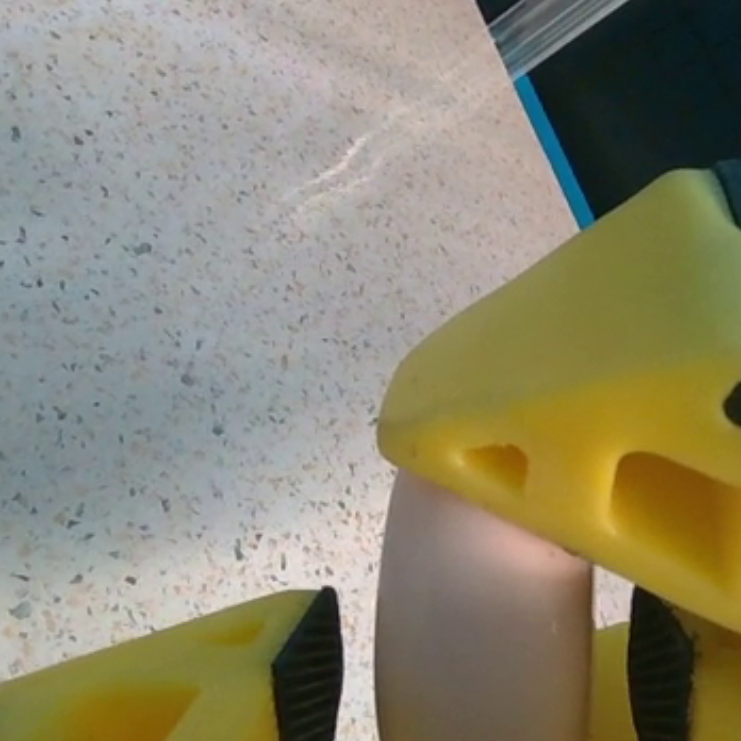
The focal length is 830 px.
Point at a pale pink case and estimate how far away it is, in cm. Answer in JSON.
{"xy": [475, 641], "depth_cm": 7.3}
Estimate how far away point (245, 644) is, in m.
0.08
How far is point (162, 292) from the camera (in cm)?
25.3
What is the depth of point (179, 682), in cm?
7.2
